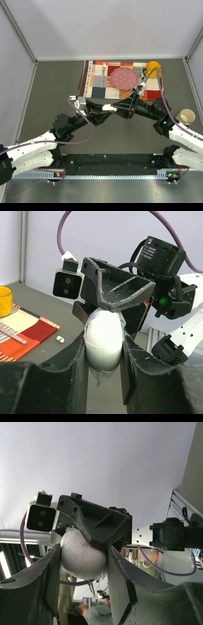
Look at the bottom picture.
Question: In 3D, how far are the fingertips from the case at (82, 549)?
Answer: About 0.015 meters.

